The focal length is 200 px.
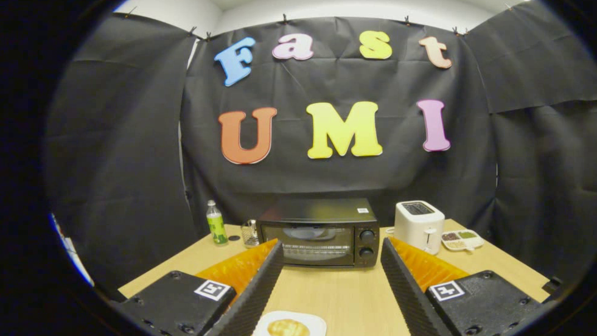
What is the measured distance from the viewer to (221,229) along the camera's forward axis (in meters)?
0.68

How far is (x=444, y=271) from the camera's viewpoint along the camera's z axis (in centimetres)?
7.1

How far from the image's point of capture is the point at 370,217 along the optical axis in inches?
18.59

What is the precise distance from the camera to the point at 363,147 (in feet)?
2.85

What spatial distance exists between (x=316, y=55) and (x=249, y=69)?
14.93 inches

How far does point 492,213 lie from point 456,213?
11.24 inches

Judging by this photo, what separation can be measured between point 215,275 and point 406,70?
3.828 feet

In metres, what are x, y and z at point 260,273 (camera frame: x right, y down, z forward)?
(-0.025, 0.068, 0.099)

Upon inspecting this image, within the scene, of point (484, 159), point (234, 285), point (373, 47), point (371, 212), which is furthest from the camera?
point (373, 47)

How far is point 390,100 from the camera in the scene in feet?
2.81

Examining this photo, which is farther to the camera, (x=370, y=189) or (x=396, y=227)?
(x=370, y=189)

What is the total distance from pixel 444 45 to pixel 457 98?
45.1 cm

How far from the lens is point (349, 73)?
900 mm

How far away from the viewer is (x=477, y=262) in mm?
326

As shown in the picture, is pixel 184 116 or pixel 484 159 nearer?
pixel 484 159

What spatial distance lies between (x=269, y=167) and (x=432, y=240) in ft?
2.46

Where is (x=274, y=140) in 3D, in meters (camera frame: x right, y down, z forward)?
(-0.116, -0.150, 0.940)

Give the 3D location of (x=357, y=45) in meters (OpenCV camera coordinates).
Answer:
(0.290, -0.790, 0.881)

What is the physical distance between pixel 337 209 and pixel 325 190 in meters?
0.32

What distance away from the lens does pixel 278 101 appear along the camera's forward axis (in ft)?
3.13

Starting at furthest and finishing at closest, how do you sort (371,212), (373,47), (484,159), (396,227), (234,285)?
(373,47) > (484,159) > (396,227) > (371,212) > (234,285)

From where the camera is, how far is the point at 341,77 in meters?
0.91

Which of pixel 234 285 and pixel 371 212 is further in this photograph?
pixel 371 212
